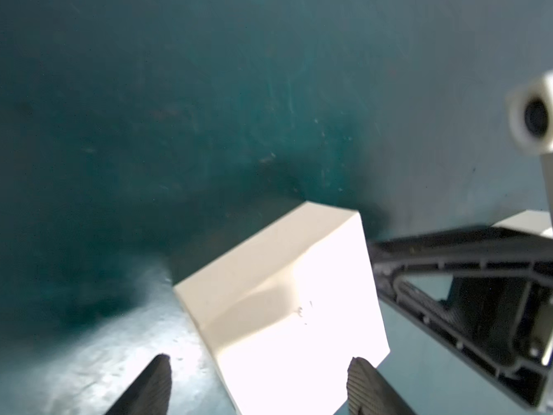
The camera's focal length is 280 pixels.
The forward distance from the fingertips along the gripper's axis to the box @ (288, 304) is 1.7 cm.
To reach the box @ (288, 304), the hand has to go right.
